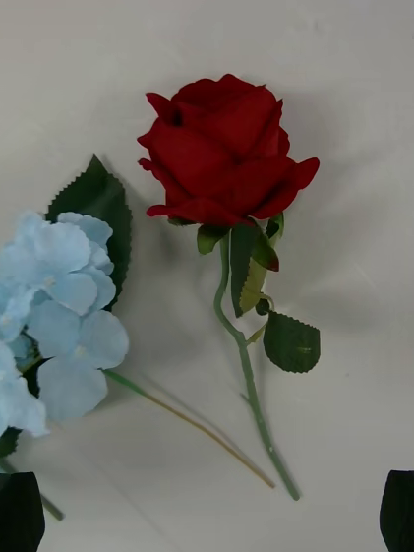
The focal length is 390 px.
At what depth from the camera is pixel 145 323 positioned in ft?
0.902

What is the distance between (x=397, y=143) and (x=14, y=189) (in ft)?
0.763

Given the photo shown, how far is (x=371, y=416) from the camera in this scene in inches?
10.64

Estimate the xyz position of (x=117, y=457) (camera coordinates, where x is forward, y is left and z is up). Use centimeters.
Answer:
(33.3, 7.9, -16.0)

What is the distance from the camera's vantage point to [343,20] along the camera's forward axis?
19.0 cm

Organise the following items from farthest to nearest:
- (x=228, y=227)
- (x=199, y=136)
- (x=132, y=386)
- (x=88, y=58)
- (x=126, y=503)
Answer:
1. (x=126, y=503)
2. (x=132, y=386)
3. (x=88, y=58)
4. (x=228, y=227)
5. (x=199, y=136)

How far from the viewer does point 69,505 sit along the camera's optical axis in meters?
0.373

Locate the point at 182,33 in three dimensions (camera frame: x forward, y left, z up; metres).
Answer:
(0.204, 0.013, 0.125)

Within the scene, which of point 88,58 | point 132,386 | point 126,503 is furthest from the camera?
point 126,503

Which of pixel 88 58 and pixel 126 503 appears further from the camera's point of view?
pixel 126 503

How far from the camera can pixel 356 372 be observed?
0.259 metres

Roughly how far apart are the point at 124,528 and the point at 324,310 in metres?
0.305

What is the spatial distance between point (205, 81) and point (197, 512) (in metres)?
0.345

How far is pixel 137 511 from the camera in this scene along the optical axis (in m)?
0.357

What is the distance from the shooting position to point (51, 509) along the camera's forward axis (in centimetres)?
37.8

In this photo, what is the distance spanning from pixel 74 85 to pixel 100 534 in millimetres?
410

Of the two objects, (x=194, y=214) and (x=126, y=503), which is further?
(x=126, y=503)

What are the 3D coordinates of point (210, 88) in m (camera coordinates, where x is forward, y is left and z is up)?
(0.179, -0.002, 0.085)

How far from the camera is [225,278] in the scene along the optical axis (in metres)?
0.251

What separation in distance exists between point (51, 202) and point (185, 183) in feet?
0.376

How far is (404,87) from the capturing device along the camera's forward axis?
0.195 metres

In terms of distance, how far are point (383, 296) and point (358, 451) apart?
0.418ft
